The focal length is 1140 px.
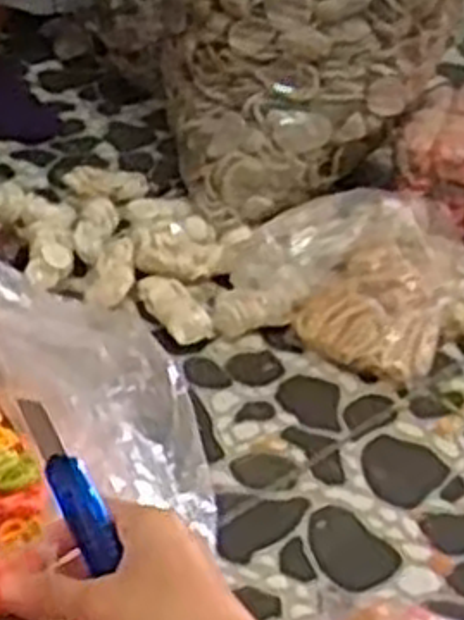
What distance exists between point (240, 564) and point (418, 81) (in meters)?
0.618

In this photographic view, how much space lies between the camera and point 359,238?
1.230 meters

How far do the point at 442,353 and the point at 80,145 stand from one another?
57.0cm

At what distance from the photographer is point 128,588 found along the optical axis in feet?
1.420

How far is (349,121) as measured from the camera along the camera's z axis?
1.322 meters

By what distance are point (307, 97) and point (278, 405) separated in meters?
0.363

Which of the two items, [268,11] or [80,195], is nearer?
[268,11]

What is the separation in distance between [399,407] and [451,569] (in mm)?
192

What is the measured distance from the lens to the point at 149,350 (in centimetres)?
64.6

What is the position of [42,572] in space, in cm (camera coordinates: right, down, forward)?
(-7.8, 10.7, 47.6)

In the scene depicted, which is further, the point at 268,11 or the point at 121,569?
the point at 268,11

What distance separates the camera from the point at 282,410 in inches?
45.24

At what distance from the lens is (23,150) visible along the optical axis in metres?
1.467

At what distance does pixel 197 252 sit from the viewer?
129.5 cm

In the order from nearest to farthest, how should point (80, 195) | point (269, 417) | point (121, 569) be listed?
point (121, 569) → point (269, 417) → point (80, 195)

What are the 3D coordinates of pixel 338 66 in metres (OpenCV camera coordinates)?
(0.121, -0.275, 1.281)

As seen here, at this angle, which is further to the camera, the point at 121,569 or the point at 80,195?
the point at 80,195

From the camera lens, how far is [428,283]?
1233 mm

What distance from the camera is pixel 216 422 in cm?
113.2

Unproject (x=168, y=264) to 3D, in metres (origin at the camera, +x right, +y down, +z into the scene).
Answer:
(-0.071, -0.051, 1.263)

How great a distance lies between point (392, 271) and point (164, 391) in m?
0.624

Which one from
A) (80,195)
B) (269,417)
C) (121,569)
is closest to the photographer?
(121,569)

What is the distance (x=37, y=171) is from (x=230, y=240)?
0.910 ft
